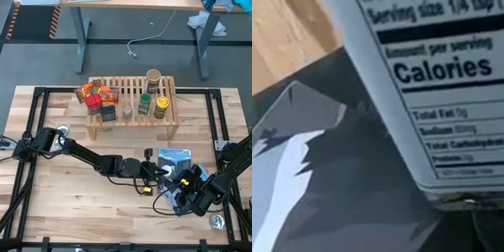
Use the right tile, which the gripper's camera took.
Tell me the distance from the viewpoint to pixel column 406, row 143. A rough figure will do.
79 mm

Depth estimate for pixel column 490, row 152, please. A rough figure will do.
77 mm

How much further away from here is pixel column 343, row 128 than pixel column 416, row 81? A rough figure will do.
40 mm

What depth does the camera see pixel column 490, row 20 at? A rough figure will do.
60 mm

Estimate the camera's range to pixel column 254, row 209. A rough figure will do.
104 mm

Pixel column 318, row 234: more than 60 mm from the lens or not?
yes

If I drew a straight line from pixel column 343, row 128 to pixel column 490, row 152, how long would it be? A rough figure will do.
43 mm

